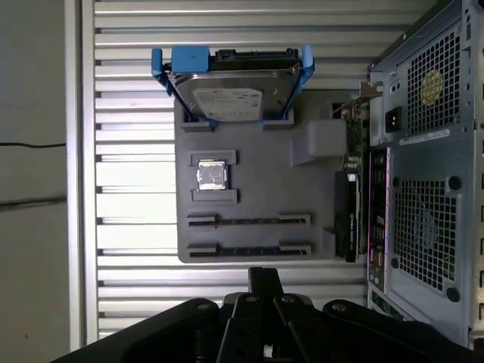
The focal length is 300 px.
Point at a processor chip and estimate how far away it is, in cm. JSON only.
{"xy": [212, 170], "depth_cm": 35.1}
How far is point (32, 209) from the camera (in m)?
1.175
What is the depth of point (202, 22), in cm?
36.9
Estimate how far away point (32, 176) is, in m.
1.165
